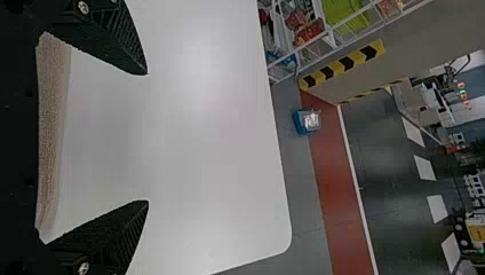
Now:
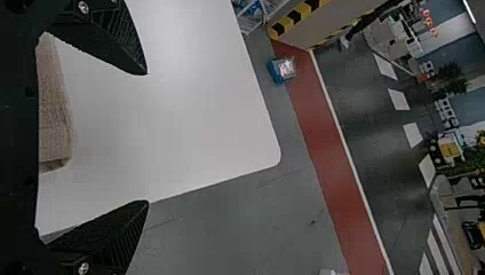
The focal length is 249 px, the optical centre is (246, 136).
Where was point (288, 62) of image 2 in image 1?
[314, 115]
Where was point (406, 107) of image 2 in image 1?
[432, 177]
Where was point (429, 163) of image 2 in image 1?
[453, 244]
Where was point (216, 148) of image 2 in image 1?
[219, 228]
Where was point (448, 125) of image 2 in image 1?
[478, 204]
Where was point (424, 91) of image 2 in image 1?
[453, 162]
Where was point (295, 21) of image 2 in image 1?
[327, 77]
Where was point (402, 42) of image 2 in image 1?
[433, 111]
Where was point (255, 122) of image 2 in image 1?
[269, 197]
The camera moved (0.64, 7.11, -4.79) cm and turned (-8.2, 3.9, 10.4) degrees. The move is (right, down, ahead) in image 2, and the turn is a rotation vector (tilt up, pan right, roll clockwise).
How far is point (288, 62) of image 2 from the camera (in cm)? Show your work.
Match in image 1: (314, 115)
Lens distortion: small
With the camera's turn undone = (314, 115) rotated by (8.2, -3.9, -10.4) degrees = (289, 69)
Parallax in y = 69 - 62 = 7 px, too small to triangulate
Depth: about 225.7 cm
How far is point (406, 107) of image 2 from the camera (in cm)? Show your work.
Match in image 1: (432, 177)
Lens distortion: small
With the camera's turn undone = (432, 177) rotated by (8.2, -3.9, -10.4) degrees = (407, 109)
Parallax in y = 109 - 107 = 2 px, too small to triangulate
Depth: about 695.2 cm
